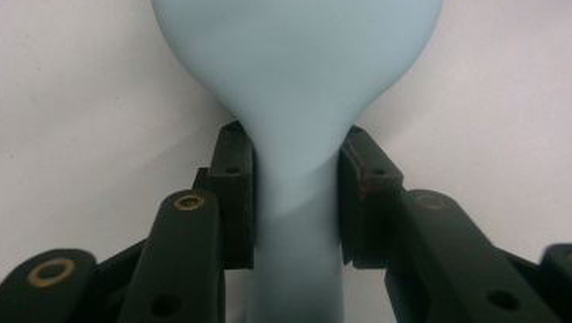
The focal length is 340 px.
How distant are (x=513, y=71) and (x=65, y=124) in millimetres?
151

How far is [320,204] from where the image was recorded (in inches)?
3.39

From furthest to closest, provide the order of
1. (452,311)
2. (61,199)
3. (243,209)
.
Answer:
(61,199)
(243,209)
(452,311)

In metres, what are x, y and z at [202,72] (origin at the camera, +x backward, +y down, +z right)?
(-0.080, -0.021, -0.020)

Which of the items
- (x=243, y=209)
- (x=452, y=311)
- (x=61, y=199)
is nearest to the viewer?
(x=452, y=311)

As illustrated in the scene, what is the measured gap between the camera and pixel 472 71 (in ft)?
0.389

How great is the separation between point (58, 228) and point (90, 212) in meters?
0.011

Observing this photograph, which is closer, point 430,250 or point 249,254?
point 430,250

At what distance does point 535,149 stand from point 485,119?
2.0 cm

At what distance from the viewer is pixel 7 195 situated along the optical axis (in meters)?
0.104

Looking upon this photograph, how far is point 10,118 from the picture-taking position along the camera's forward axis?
107 mm

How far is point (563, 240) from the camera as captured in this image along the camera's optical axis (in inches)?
4.54

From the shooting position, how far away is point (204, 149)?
4.34 inches

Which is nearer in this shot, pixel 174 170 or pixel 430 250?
pixel 430 250

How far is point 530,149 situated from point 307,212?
85mm

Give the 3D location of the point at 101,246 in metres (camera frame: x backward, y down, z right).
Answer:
(-0.105, 0.027, -0.059)

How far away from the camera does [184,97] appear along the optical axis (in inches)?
4.38

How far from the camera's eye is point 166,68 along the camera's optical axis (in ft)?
0.366

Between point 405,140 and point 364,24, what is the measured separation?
5.1 centimetres

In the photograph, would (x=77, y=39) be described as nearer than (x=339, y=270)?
No

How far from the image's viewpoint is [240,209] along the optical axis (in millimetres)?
76

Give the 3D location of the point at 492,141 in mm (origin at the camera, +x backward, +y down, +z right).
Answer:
(-117, -7, 69)

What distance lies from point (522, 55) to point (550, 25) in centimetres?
1.5
